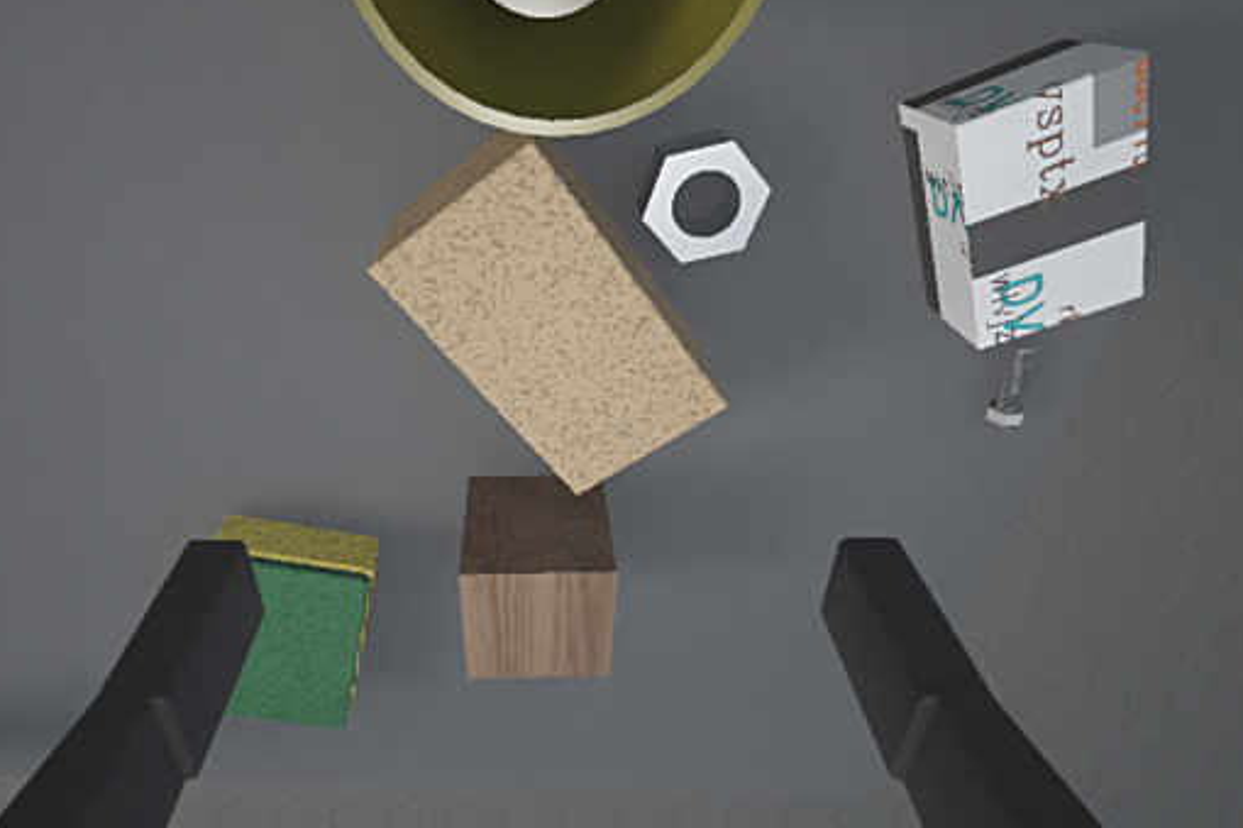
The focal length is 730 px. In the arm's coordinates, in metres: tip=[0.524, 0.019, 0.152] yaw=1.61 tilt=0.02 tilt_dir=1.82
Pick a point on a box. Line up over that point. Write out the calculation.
Box: at (548, 308)
Spot straight below the gripper: (533, 321)
Error right in the image ≈ 0.004 m
Error up in the image ≈ 0.005 m
Image right, in the arm's axes = (cos(yaw), sin(yaw)) = (cos(1.61), sin(1.61)) = (-0.039, 0.999)
Image up, in the arm's axes = (-sin(yaw), cos(yaw)) = (-0.999, -0.039)
Move = error right * image right + error up * image up = 0.004 * (-0.039, 0.999) + 0.005 * (-0.999, -0.039) = (-0.005, 0.004) m
New position = tip + move = (0.524, 0.019) + (-0.005, 0.004) = (0.519, 0.023) m
Distance to move = sqrt((-0.005)^2 + 0.004^2) = 0.006 m
Lined up already (within 0.02 m)? 0.006 < 0.02, so yes
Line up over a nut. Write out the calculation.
Nut: at (724, 218)
Spot straight below the gripper: (533, 321)
Error right in the image ≈ 0.070 m
Error up in the image ≈ 0.019 m
Image right, in the arm's axes = (cos(yaw), sin(yaw)) = (cos(1.61), sin(1.61)) = (-0.039, 0.999)
Image up, in the arm's axes = (-sin(yaw), cos(yaw)) = (-0.999, -0.039)
Move = error right * image right + error up * image up = 0.070 * (-0.039, 0.999) + 0.019 * (-0.999, -0.039) = (-0.022, 0.069) m
New position = tip + move = (0.524, 0.019) + (-0.022, 0.069) = (0.502, 0.088) m
Distance to move = sqrt((-0.022)^2 + 0.069^2) = 0.072 m
Lined up already (within 0.02 m)? 0.072 >= 0.02, so no
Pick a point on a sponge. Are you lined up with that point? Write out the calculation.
Sponge: at (304, 621)
Spot straight below the gripper: (533, 321)
Error right in the image ≈ -0.109 m
Error up in the image ≈ -0.166 m
Image right, in the arm's axes = (cos(yaw), sin(yaw)) = (cos(1.61), sin(1.61)) = (-0.039, 0.999)
Image up, in the arm's axes = (-sin(yaw), cos(yaw)) = (-0.999, -0.039)
Move = error right * image right + error up * image up = -0.109 * (-0.039, 0.999) + (-0.166) * (-0.999, -0.039) = (0.170, -0.102) m
New position = tip + move = (0.524, 0.019) + (0.170, -0.102) = (0.694, -0.083) m
Distance to move = sqrt(0.170^2 + (-0.102)^2) = 0.198 m
Lined up (within 0.02 m)? 0.198 >= 0.02, so no
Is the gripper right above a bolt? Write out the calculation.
Bolt: at (1012, 387)
Spot straight below the gripper: (533, 321)
Error right in the image ≈ 0.202 m
Error up in the image ≈ -0.055 m
Image right, in the arm's axes = (cos(yaw), sin(yaw)) = (cos(1.61), sin(1.61)) = (-0.039, 0.999)
Image up, in the arm's axes = (-sin(yaw), cos(yaw)) = (-0.999, -0.039)
Move = error right * image right + error up * image up = 0.202 * (-0.039, 0.999) + (-0.055) * (-0.999, -0.039) = (0.047, 0.204) m
New position = tip + move = (0.524, 0.019) + (0.047, 0.204) = (0.571, 0.223) m
Distance to move = sqrt(0.047^2 + 0.204^2) = 0.209 m
Lined up (within 0.02 m)? 0.209 >= 0.02, so no
